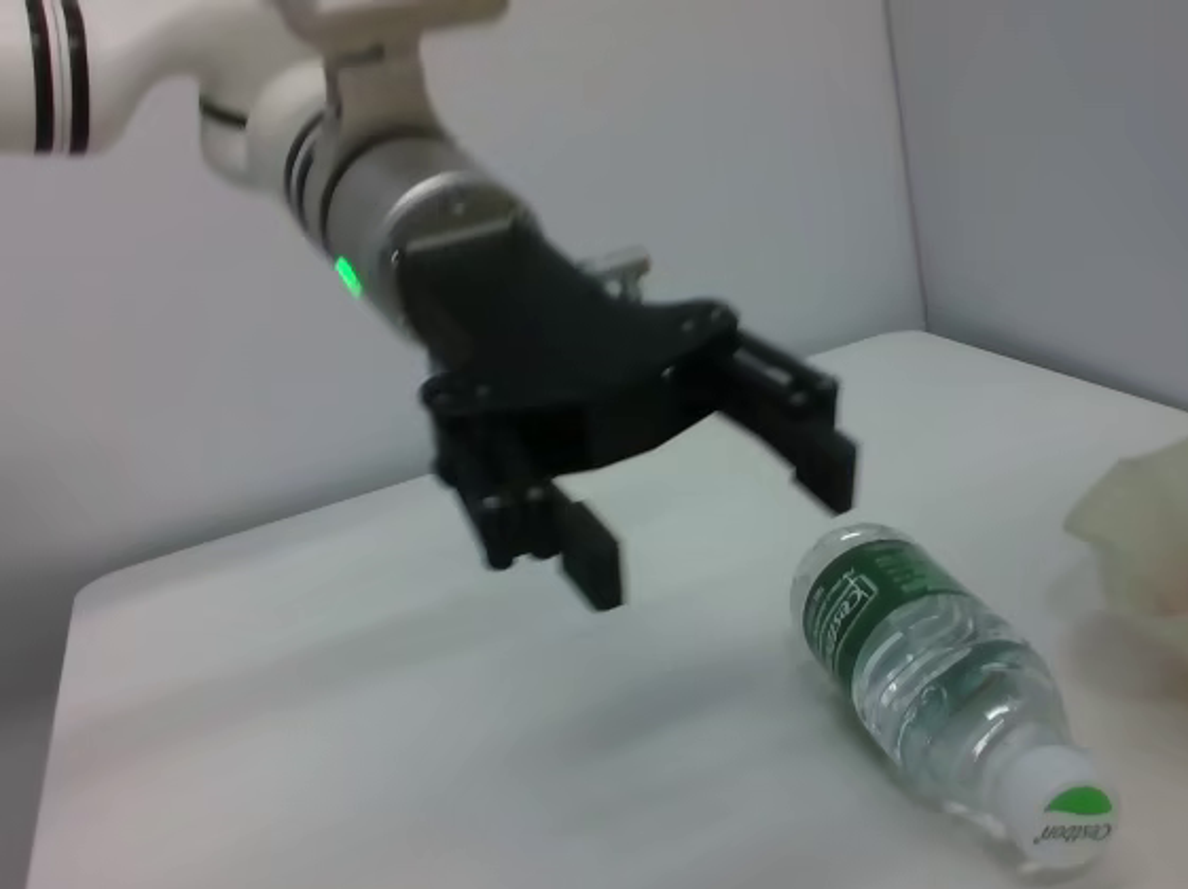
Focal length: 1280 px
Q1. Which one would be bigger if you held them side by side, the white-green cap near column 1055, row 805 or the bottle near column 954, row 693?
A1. bottle

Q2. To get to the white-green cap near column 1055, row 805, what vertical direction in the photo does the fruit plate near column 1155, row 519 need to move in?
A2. down

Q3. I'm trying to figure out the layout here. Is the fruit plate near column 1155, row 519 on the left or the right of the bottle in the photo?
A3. right

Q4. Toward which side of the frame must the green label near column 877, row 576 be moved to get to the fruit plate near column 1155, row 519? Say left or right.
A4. right

